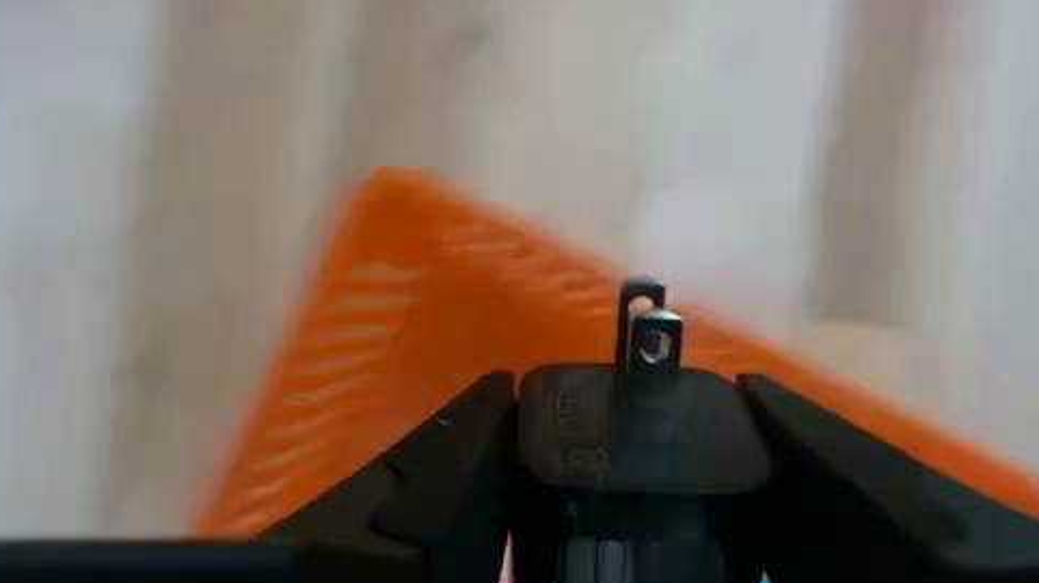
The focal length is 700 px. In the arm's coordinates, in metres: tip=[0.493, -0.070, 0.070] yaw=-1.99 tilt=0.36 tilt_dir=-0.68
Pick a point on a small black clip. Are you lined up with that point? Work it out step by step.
Small black clip: pixel (640, 441)
Going straight down, the gripper lands at: (629, 401)
Error right in the image ≈ -0.004 m
Error up in the image ≈ 0.001 m
Image right, in the arm's axes = (cos(yaw), sin(yaw)) = (cos(-1.99), sin(-1.99)) = (-0.407, -0.913)
Image up, in the arm's axes = (-sin(yaw), cos(yaw)) = (0.913, -0.407)
Move = error right · image right + error up · image up = -0.004 · (-0.407, -0.913) + 0.001 · (0.913, -0.407) = (0.003, 0.003) m
Target = tip + move = (0.493, -0.070) + (0.003, 0.003) = (0.496, -0.067) m
Length of the move = √(0.003² + 0.003²) = 0.004 m
Lined up (within 0.02 m)? 0.004 < 0.02, so yes
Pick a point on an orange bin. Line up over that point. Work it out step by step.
Orange bin: pixel (387, 355)
Going straight down, the gripper lands at: (629, 401)
Error right in the image ≈ -0.048 m
Error up in the image ≈ -0.001 m
Image right, in the arm's axes = (cos(yaw), sin(yaw)) = (cos(-1.99), sin(-1.99)) = (-0.407, -0.913)
Image up, in the arm's axes = (-sin(yaw), cos(yaw)) = (0.913, -0.407)
Move = error right · image right + error up · image up = -0.048 · (-0.407, -0.913) + (-0.001) · (0.913, -0.407) = (0.019, 0.044) m
Target = tip + move = (0.493, -0.070) + (0.019, 0.044) = (0.512, -0.026) m
Length of the move = √(0.019² + 0.044²) = 0.048 m
Lined up already (within 0.02 m)? 0.048 ≥ 0.02, so no
